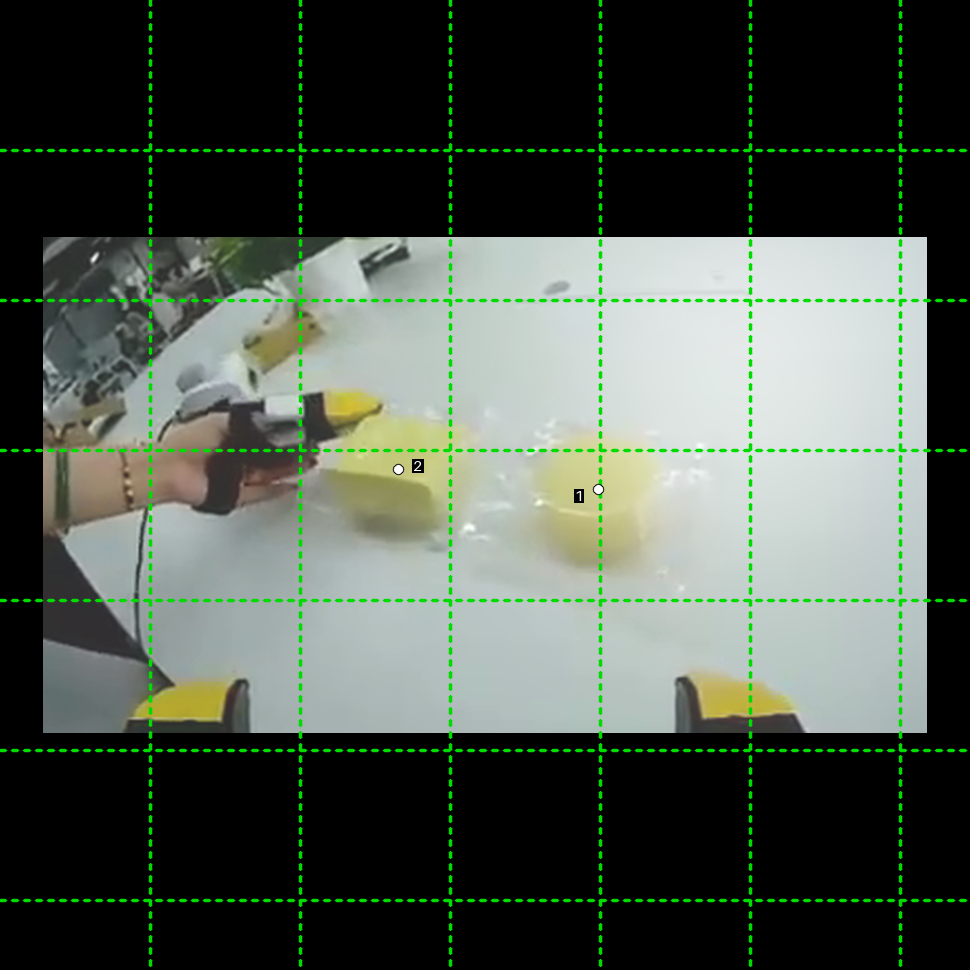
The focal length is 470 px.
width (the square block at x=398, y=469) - 12 cm
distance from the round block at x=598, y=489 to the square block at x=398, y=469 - 15 cm
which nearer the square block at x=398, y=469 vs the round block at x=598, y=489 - The round block
